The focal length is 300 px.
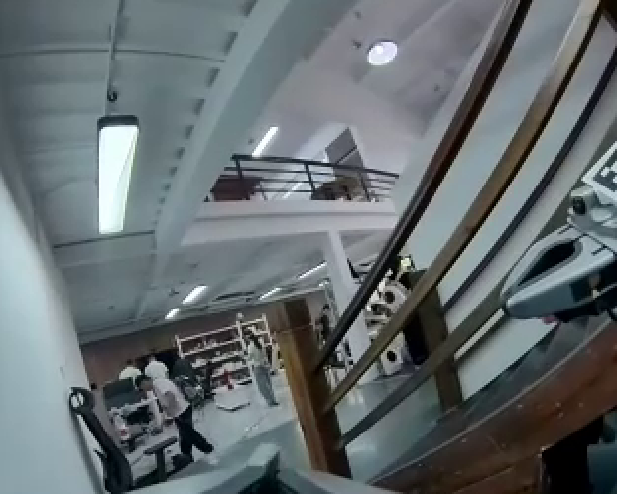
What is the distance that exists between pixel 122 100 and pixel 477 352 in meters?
2.868

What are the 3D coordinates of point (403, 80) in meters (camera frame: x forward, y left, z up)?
(6.360, -2.063, 3.633)

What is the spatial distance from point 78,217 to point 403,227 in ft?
8.466

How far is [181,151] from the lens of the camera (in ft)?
6.860

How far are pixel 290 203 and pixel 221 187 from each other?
973 mm

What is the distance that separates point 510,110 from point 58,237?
3794 millimetres

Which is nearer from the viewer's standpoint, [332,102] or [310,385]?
[310,385]

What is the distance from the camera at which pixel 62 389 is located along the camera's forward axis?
4.283ft

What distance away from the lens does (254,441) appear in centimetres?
275.4

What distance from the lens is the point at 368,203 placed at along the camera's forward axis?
5266mm

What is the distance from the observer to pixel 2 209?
3.113 feet

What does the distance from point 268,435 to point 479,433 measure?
274.0cm

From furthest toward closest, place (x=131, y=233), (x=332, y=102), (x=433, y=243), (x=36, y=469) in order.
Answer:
(x=332, y=102) > (x=131, y=233) > (x=433, y=243) > (x=36, y=469)

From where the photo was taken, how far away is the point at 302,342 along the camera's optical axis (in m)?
1.429

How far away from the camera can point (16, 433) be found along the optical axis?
509 millimetres

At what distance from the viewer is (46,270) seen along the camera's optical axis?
6.030ft

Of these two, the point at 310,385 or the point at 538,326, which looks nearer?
the point at 310,385

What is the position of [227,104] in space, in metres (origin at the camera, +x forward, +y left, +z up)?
(1.564, 0.409, 0.779)

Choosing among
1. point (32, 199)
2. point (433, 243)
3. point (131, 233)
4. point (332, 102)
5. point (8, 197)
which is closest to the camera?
point (8, 197)

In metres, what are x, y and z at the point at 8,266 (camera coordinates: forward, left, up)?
(0.902, 1.234, -0.001)

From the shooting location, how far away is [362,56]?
5.479 metres

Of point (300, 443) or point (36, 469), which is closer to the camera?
point (36, 469)

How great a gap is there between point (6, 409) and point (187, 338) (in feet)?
18.031
